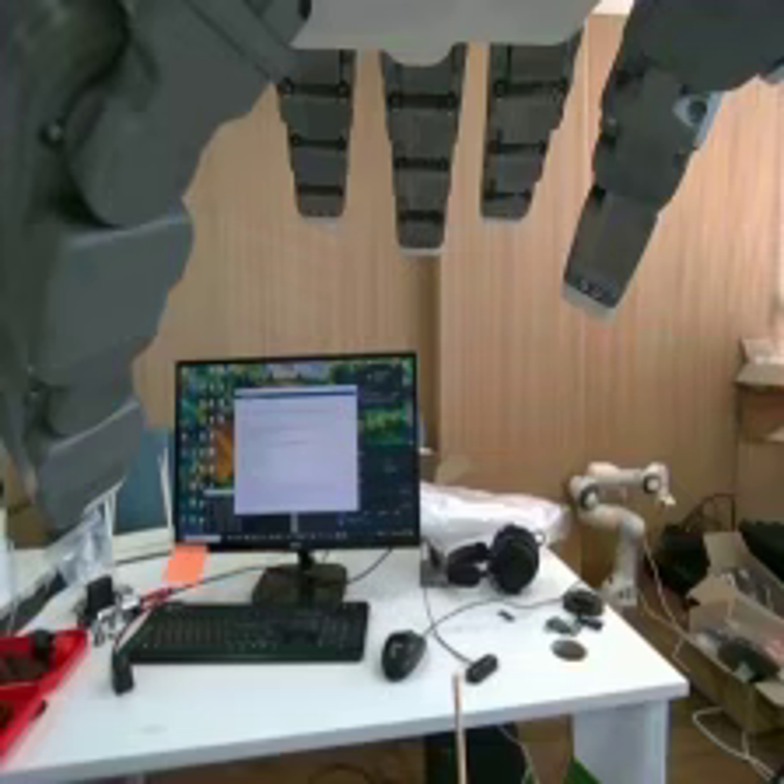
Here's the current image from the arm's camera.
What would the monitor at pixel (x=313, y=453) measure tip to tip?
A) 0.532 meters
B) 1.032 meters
A
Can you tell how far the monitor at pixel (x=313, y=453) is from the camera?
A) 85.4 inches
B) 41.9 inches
B
